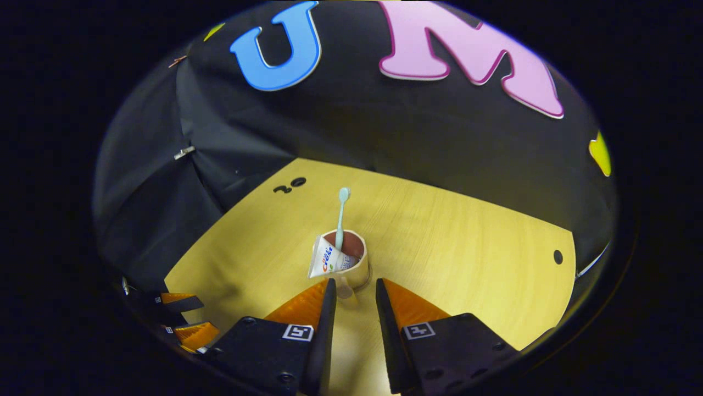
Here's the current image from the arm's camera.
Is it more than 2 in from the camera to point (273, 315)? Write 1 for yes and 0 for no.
1

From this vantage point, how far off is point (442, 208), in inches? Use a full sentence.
Point (442, 208) appears at a camera distance of 15.7 in.

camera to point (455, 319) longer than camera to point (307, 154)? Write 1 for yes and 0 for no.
0

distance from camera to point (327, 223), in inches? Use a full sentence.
Seen from the camera, point (327, 223) lies at a depth of 16.2 in.

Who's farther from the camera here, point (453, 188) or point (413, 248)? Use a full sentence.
Of point (453, 188) and point (413, 248), the camera is farther from point (453, 188).

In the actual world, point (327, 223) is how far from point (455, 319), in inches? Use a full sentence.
Point (327, 223) and point (455, 319) are 14.4 in apart.

